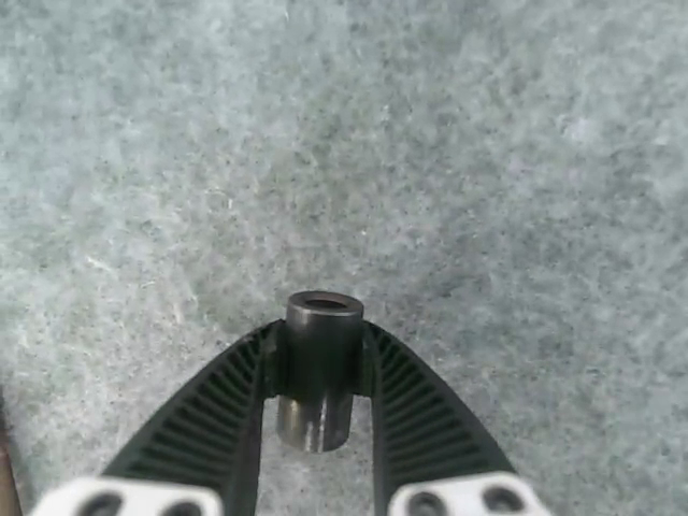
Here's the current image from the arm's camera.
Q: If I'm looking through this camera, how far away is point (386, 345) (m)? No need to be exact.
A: 0.12m
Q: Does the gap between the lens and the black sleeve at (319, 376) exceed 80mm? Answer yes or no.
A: Yes
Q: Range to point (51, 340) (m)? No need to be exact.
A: 0.16m
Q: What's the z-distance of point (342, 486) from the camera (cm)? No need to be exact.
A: 14cm
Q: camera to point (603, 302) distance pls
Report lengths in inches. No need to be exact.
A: 5in
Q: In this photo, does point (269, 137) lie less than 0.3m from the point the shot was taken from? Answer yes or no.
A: Yes
